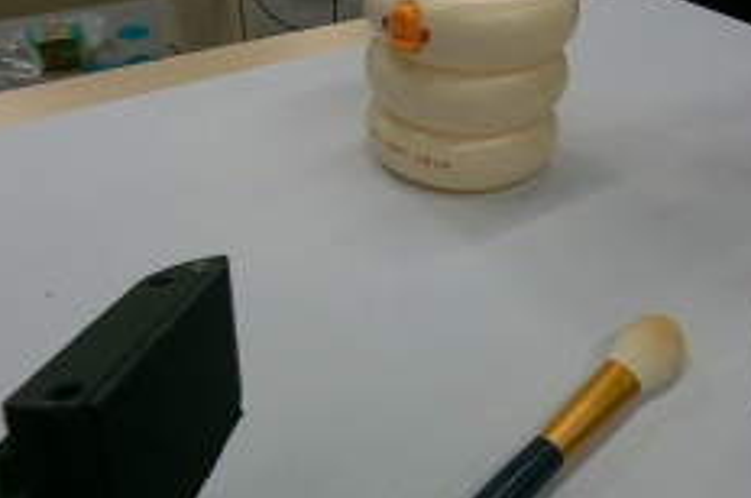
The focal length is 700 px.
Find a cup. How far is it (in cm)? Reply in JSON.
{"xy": [467, 69], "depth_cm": 31.0}
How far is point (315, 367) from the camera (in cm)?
25.7
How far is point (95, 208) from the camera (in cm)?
32.9
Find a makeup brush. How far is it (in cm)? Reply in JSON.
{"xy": [645, 360], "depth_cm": 25.0}
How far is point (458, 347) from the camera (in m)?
0.270
